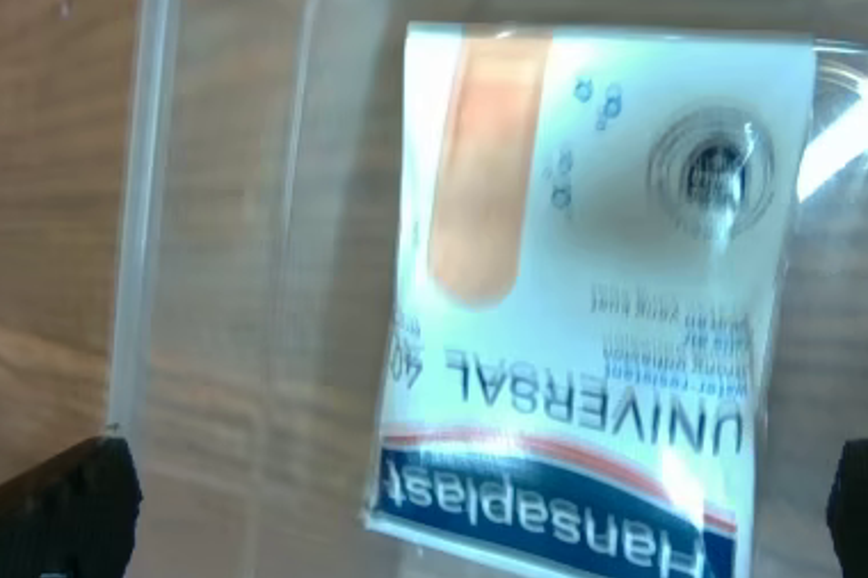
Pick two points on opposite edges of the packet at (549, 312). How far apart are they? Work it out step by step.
Real span: about 7.1 cm
Endpoints: (395, 300), (771, 331)
Apparent span = sqrt((771 - 395)^2 + (331 - 300)^2) = 377 px
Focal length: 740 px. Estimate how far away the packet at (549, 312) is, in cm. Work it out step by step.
Distance from the camera = focal length * real span / apparent span = 740 * 7.1 / 377 = 13.9 cm
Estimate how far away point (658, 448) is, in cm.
13.4
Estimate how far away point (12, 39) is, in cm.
23.8
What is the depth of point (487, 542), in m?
0.146
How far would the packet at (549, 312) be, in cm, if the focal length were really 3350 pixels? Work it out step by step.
Distance from the camera = focal length * real span / apparent span = 3350 * 7.1 / 377 = 63.1 cm
